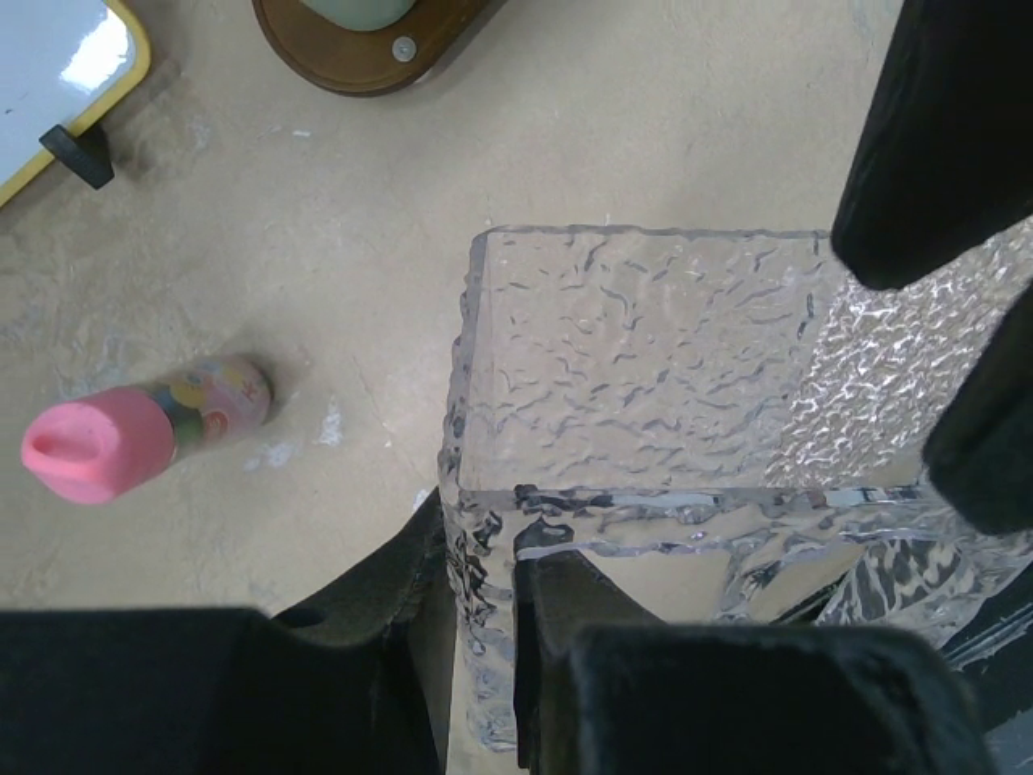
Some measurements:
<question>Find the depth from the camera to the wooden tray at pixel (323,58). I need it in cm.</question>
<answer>29.6 cm.</answer>
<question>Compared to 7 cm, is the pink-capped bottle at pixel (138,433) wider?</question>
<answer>No.</answer>
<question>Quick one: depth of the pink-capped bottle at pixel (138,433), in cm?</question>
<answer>24.6 cm.</answer>
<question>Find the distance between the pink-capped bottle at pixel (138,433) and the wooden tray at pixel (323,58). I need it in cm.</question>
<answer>19.1 cm.</answer>
